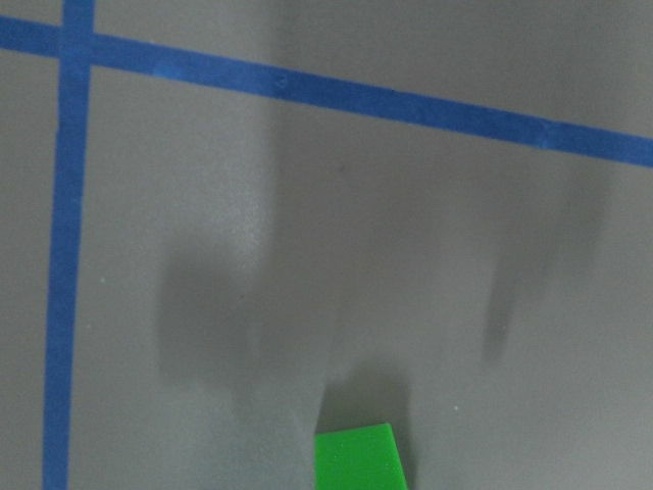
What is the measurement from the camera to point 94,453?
0.191 m

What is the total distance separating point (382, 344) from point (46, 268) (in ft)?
0.423

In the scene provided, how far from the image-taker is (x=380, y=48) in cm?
16.1

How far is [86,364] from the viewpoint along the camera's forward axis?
0.182 m

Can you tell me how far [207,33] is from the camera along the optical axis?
15.7 cm

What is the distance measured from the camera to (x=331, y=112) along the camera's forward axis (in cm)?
16.5

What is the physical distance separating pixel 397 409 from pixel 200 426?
8.1 cm

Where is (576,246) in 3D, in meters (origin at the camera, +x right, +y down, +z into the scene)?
(0.096, 0.001, 0.182)

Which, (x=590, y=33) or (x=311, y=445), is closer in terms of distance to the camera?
(x=590, y=33)

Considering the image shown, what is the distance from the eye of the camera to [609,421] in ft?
0.662

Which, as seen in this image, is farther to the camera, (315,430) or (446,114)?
(315,430)

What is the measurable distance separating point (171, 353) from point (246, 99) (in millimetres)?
100

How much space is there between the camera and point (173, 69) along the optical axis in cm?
15.9

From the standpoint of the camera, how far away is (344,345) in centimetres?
18.6

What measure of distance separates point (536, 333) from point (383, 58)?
12.2 cm

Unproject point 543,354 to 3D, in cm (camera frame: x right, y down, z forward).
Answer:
(8.8, 4.5, 19.2)

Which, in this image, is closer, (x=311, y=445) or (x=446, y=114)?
(x=446, y=114)

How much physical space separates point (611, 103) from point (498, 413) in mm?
129

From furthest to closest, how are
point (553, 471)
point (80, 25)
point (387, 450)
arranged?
point (553, 471) → point (387, 450) → point (80, 25)

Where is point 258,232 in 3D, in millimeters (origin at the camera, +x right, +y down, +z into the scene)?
(-25, -4, 174)

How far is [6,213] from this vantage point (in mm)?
167

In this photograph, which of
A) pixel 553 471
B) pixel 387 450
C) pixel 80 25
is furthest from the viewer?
pixel 553 471

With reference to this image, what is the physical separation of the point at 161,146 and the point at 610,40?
0.529ft
